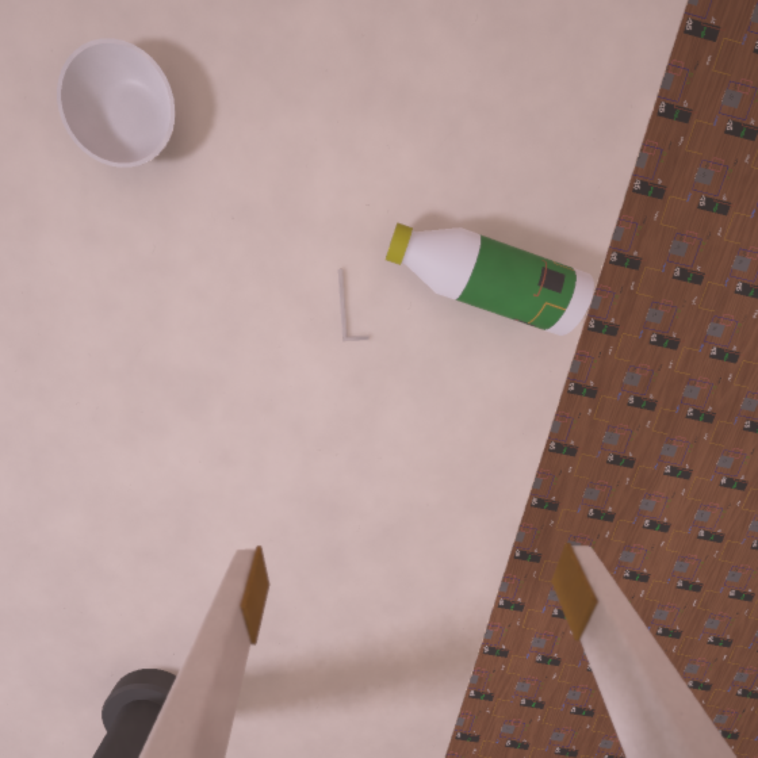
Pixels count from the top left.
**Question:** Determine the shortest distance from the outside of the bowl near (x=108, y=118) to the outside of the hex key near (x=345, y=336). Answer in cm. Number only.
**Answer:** 16

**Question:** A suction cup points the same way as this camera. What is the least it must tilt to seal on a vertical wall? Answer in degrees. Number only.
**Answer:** 78

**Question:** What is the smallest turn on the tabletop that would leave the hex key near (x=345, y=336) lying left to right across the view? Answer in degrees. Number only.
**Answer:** 87

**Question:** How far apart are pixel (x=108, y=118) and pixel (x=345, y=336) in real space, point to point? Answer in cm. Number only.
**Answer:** 25

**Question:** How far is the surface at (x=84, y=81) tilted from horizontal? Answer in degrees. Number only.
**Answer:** 55

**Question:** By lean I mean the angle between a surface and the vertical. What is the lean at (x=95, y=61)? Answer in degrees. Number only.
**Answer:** 31

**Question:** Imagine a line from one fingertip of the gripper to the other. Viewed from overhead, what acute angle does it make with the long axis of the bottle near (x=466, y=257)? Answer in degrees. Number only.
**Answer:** 18

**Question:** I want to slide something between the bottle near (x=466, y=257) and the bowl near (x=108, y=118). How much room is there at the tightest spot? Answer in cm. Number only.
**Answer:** 18

